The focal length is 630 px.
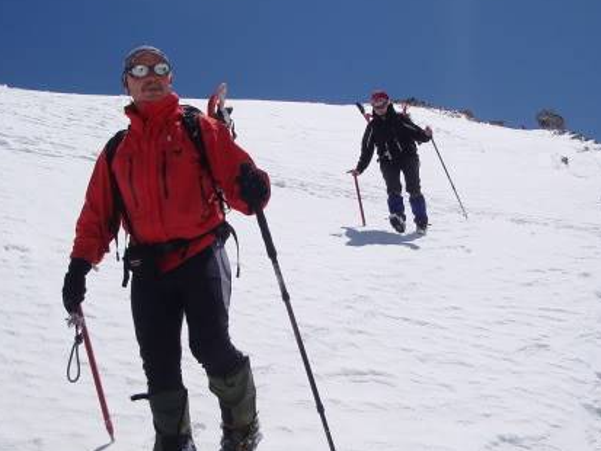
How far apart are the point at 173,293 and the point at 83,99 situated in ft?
67.3

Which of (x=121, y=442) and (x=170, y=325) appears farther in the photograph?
(x=121, y=442)

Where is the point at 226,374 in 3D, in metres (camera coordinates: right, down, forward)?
(-0.50, 0.99, 4.22)

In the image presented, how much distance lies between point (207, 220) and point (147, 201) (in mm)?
400

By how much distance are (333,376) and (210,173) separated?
288 centimetres

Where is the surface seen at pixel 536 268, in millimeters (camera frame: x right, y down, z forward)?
(3847, 696, 10401)

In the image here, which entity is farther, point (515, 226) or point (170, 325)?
point (515, 226)

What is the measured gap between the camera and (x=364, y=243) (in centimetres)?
1169

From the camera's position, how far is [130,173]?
13.1 feet

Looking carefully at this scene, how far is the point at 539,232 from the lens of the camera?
13476 millimetres

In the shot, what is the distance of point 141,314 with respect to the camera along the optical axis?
407cm

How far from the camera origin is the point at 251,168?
4069 millimetres

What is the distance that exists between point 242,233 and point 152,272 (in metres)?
7.65

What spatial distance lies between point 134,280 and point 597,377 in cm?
453

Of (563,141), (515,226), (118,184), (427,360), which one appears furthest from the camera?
(563,141)

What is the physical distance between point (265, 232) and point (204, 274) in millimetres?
473

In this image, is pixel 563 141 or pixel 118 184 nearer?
pixel 118 184

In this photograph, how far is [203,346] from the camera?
4.10 m

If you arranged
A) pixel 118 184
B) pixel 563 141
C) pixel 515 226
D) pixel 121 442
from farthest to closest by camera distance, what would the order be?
pixel 563 141 → pixel 515 226 → pixel 121 442 → pixel 118 184

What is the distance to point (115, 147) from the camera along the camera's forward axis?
4155 mm

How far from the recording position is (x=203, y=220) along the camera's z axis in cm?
405

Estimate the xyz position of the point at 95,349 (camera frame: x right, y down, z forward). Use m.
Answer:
(-2.11, 1.27, 6.49)

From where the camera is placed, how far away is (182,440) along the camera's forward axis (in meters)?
4.11
